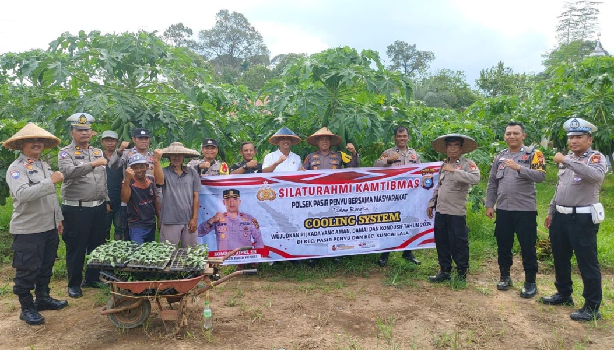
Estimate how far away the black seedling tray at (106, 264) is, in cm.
374.5
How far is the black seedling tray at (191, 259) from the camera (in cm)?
377.7
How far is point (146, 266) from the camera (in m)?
3.736
